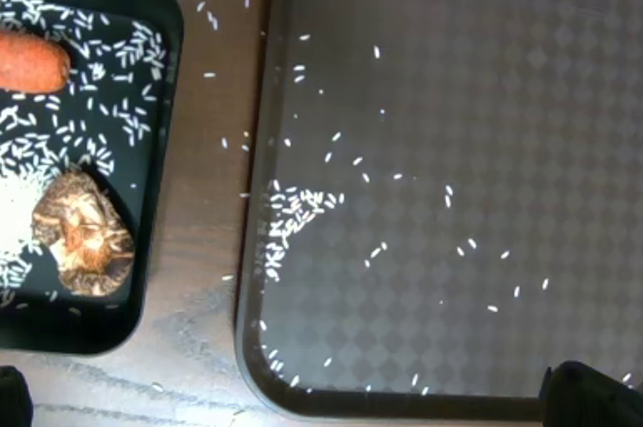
| the carrot at (4, 59) left-right relation to gripper | left |
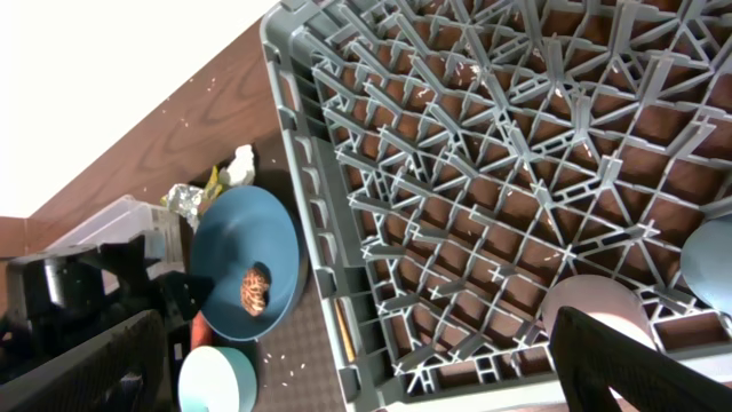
| the grey rack at (423, 169) left-right relation to gripper | right |
